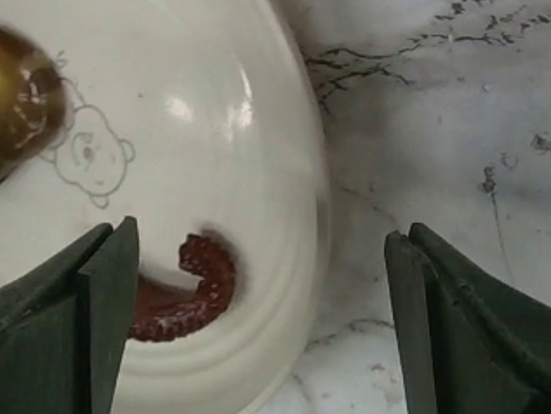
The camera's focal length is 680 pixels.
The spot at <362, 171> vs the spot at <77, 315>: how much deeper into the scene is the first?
about 75 mm
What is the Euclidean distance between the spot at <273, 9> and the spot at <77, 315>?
about 77 mm
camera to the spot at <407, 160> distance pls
about 176 mm
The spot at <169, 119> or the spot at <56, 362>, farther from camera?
the spot at <169, 119>
